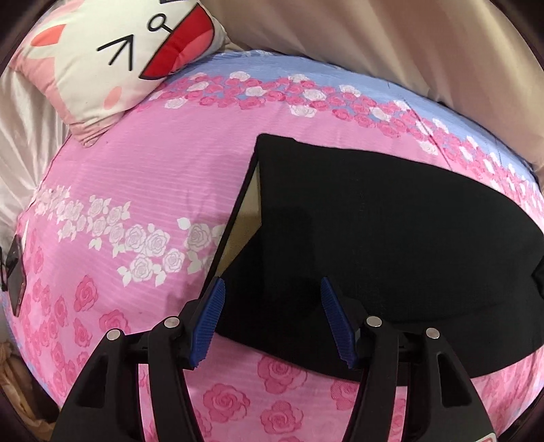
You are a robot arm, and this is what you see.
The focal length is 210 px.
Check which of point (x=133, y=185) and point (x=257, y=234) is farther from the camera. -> Point (x=133, y=185).
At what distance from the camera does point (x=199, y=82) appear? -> 29.4 centimeters.
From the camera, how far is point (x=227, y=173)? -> 20.0 centimeters.
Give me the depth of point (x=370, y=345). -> 6.5 centimeters.
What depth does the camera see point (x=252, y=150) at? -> 21.4 centimeters.
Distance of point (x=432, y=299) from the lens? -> 13.6 centimeters.
